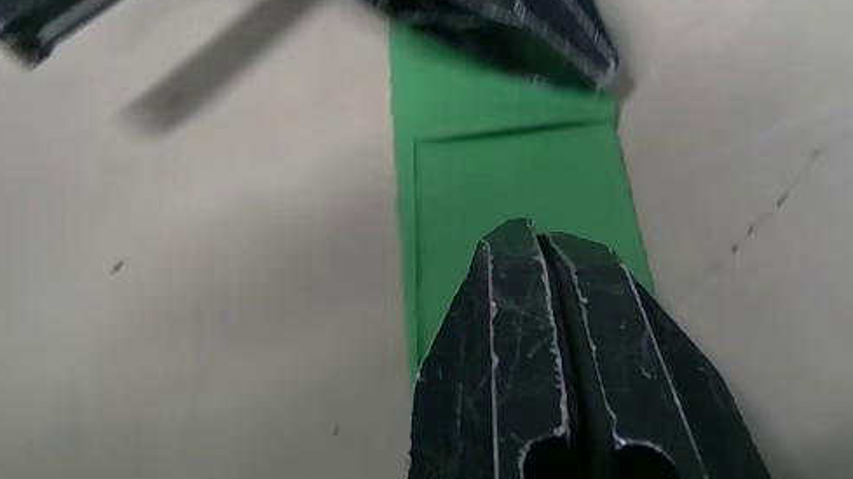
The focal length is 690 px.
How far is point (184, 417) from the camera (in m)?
0.10
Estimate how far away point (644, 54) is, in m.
0.12
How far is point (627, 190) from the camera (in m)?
0.12
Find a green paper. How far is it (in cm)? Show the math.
Location: (496, 148)
Opposite edges: (398, 200), (627, 184)
Apparent span = sqrt((627 - 398)^2 + (200 - 184)^2) = 230 px
Physical span ≈ 3.9 cm
Depth = focal length * physical span / apparent span = 690 * 3.9 / 230 = 11.7 cm
